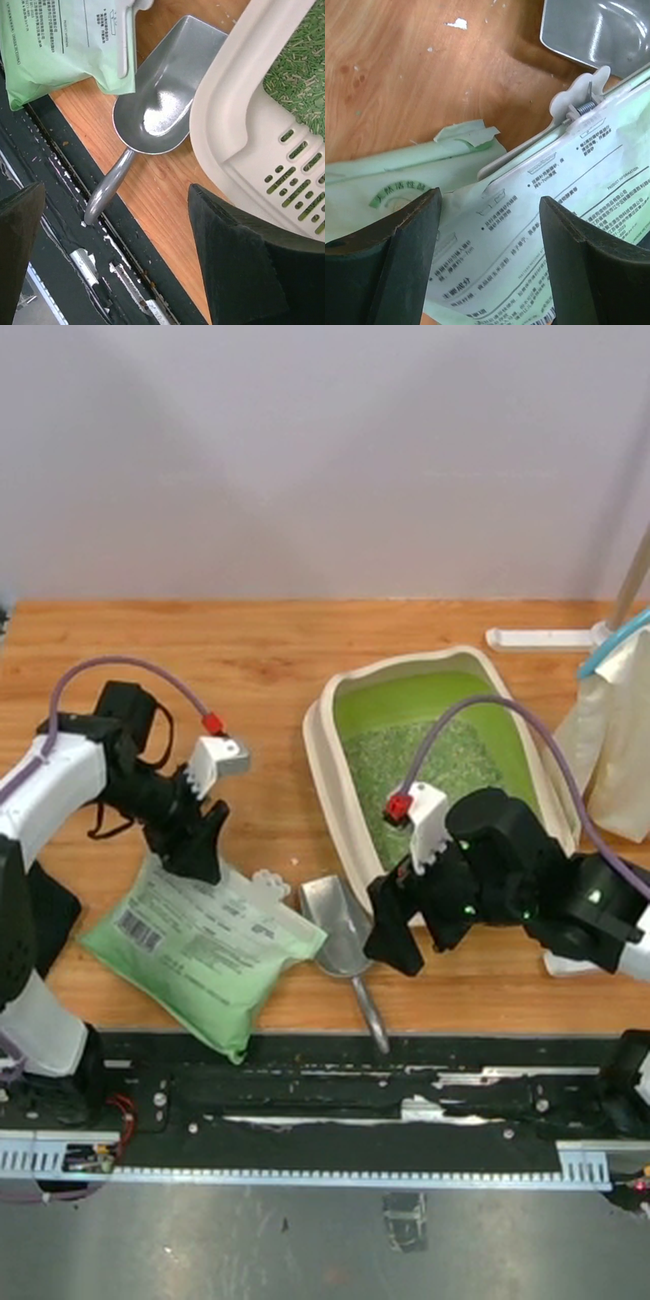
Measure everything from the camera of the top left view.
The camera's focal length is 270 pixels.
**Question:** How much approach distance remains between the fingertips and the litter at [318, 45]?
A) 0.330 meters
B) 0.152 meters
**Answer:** B

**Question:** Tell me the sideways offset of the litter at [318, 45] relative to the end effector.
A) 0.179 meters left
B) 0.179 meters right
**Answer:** B

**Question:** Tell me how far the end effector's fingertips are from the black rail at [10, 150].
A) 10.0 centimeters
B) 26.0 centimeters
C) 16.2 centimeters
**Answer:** B

